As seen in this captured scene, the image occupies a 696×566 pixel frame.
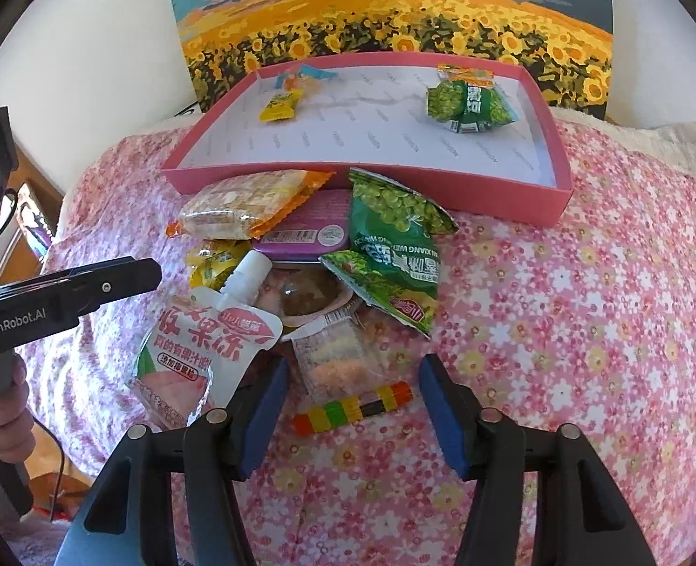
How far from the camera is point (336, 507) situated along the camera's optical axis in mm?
94

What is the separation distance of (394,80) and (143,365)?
294 mm

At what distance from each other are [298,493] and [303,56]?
0.355 m

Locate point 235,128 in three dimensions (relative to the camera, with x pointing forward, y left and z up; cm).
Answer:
(23.5, 11.0, 14.9)

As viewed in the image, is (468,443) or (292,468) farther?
(292,468)

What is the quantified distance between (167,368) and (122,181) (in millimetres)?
307

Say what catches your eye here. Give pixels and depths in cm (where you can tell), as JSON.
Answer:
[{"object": "striped rainbow stick", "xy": [355, 409], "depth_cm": 11.0}, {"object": "clear candy bag", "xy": [341, 360]}, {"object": "purple tin", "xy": [303, 232], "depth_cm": 14.0}]

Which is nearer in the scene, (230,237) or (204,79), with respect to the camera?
(230,237)

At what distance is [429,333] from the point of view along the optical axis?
0.124 meters

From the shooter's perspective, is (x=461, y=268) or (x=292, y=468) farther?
(x=461, y=268)

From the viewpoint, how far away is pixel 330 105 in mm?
217

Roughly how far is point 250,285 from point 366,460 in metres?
0.095

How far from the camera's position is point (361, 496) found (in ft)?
0.314

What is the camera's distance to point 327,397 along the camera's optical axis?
0.109 m

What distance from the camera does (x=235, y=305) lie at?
0.404ft

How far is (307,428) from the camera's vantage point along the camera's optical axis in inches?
4.24

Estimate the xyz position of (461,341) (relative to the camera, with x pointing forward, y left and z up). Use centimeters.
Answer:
(12.0, -5.1, -2.7)

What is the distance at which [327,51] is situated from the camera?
22.2cm
